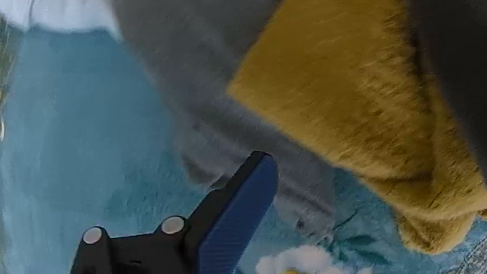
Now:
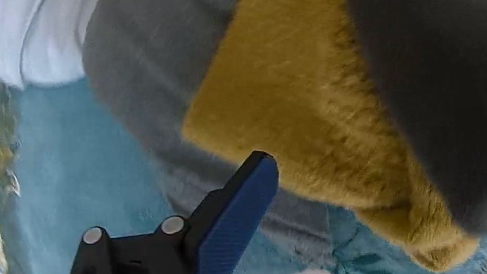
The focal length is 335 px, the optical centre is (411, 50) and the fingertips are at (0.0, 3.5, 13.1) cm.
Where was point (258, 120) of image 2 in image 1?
[305, 85]
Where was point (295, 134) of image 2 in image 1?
[336, 104]
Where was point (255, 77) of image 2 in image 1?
[305, 48]
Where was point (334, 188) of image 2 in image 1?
[364, 155]
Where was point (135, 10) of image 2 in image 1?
out of view
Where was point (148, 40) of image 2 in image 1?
out of view
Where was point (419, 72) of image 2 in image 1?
[462, 58]
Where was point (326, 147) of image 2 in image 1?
[362, 118]
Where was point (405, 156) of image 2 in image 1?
[433, 132]
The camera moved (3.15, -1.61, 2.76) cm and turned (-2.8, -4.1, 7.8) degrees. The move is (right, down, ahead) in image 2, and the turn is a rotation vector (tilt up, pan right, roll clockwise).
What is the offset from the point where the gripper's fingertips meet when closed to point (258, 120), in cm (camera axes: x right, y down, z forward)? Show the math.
Same point in image 1: (305, 85)
Lens distortion: too large to triangulate
Depth by eye ≈ 14.4 cm
Right of the camera ≈ -7.2 cm
Down from the camera ≈ 3.3 cm
Offset = (right, down, depth) − fingertips = (-7.2, 3.3, 14.4) − (0.0, 3.5, 13.1) = (-7.2, -0.2, 1.3) cm
Is that point where the fingertips would close? no
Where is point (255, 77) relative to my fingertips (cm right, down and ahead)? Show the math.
Same point in image 1: (305, 48)
Lens distortion: too large to triangulate
Depth by eye ≈ 15.0 cm
Right of the camera ≈ -7.6 cm
Down from the camera ≈ 1.3 cm
Offset = (right, down, depth) − fingertips = (-7.6, 1.3, 15.0) − (0.0, 3.5, 13.1) = (-7.6, -2.2, 1.9) cm
Is that point where the fingertips would close? no
